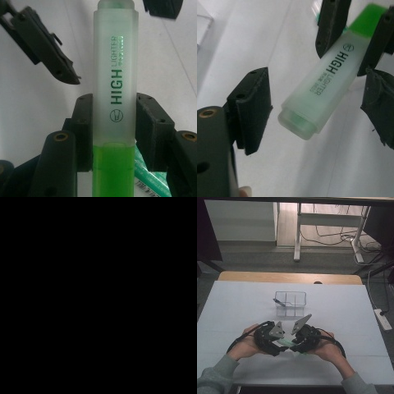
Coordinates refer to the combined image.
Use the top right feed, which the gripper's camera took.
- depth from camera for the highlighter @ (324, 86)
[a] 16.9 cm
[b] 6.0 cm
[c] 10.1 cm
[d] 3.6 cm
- [c]
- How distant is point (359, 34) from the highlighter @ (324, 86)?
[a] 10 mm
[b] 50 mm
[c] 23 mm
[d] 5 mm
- [b]
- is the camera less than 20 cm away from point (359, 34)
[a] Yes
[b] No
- [a]
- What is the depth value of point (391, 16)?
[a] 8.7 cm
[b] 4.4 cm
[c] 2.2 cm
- [a]
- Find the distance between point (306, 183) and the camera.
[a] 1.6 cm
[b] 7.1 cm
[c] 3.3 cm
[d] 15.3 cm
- [d]
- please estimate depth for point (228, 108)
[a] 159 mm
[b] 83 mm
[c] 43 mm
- [b]
